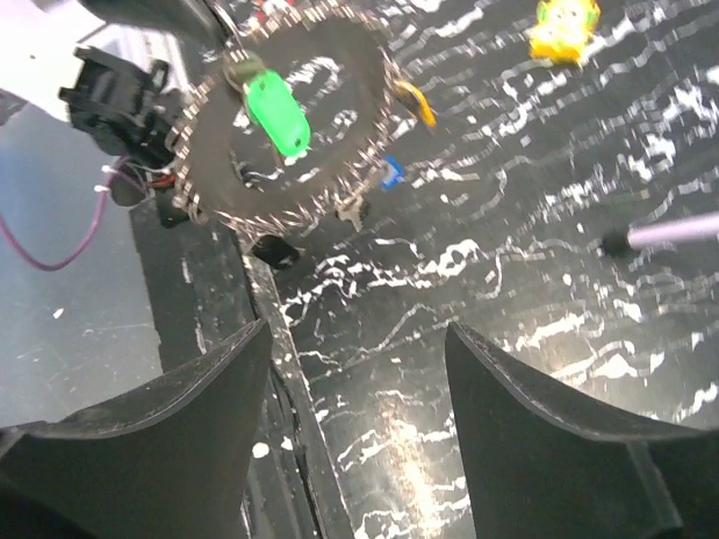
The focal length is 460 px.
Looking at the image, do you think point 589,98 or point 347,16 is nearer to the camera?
point 347,16

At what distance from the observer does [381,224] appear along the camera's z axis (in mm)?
462

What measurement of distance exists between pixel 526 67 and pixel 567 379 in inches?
12.23

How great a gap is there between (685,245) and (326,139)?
0.360m

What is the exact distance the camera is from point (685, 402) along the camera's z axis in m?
0.340

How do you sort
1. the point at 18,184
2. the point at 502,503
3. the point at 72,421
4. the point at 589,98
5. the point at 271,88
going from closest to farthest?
the point at 72,421
the point at 502,503
the point at 271,88
the point at 589,98
the point at 18,184

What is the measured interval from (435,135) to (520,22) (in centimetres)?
15.5

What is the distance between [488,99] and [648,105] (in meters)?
0.145

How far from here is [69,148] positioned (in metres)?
0.652

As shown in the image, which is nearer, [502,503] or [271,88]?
[502,503]

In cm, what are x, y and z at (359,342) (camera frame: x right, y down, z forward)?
(0.0, 6.9, 43.3)

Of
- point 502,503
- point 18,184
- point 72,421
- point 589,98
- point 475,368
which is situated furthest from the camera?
point 18,184

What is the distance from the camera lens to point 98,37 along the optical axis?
706 mm

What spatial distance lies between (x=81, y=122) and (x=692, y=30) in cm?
60.0

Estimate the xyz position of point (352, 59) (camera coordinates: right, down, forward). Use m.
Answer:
(-0.003, -0.094, 0.204)

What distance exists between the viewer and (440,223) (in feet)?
1.452

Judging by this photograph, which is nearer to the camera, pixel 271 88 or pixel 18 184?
pixel 271 88

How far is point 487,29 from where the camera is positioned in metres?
0.491

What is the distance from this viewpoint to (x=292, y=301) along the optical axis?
46.8 centimetres

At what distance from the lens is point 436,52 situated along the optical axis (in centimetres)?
50.3

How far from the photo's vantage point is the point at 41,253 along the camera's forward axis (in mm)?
606

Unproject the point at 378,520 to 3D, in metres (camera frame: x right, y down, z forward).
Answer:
(0.016, 0.213, 0.382)

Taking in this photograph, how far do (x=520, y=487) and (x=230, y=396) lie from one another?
64 millimetres
